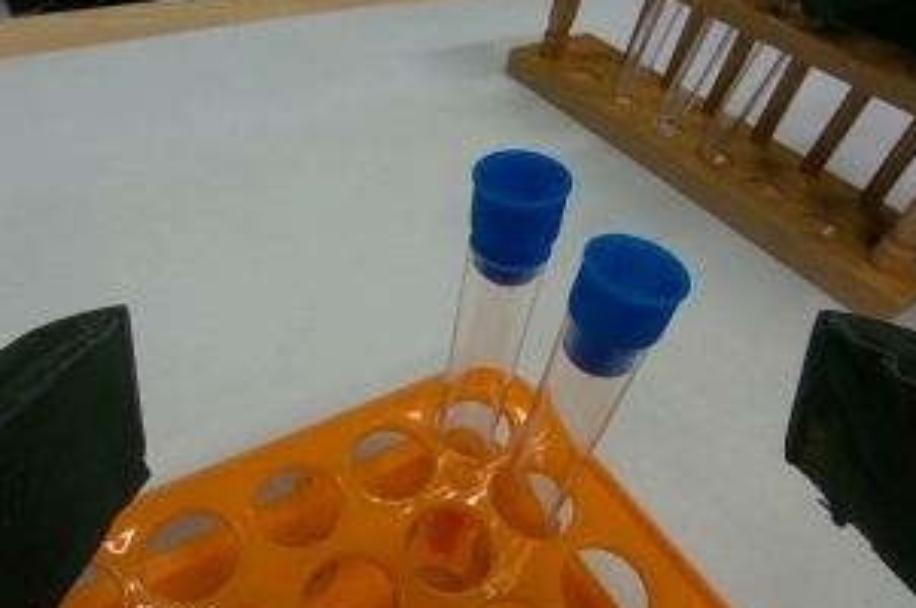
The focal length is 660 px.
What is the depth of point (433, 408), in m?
0.158
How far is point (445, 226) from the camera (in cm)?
28.6
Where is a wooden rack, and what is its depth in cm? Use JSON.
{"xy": [868, 250], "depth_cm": 28.4}
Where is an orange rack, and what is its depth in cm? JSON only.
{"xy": [327, 557], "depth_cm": 12.9}
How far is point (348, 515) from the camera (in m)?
0.136
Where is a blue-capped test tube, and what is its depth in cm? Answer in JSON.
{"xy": [521, 177], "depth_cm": 11.1}
